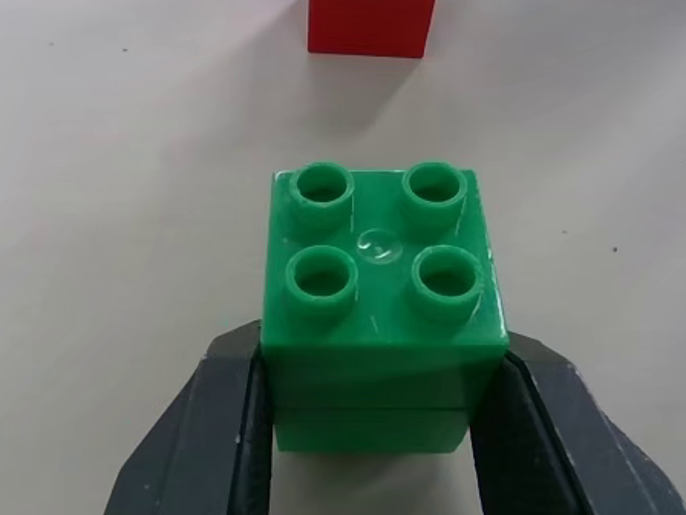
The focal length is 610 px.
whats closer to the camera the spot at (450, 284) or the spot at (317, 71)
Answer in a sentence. The spot at (450, 284) is in front.
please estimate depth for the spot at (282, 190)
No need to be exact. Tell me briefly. 3 inches, roughly.
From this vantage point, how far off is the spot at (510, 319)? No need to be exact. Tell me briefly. Maybe 5 inches.
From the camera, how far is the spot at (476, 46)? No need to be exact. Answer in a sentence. It's about 7 inches away.
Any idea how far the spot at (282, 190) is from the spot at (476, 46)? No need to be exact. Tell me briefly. 4 inches
